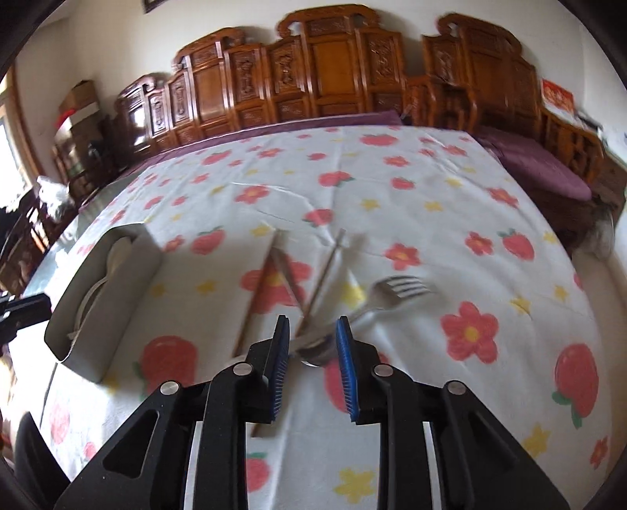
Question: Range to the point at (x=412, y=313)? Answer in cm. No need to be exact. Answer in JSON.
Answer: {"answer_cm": 18}

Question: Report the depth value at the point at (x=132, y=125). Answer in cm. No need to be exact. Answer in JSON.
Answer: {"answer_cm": 120}

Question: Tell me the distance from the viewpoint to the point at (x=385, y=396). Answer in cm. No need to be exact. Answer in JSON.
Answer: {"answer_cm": 7}

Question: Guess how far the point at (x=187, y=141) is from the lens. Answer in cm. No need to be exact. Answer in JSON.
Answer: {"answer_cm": 124}

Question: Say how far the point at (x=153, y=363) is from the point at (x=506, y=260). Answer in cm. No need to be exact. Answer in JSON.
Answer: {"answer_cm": 37}

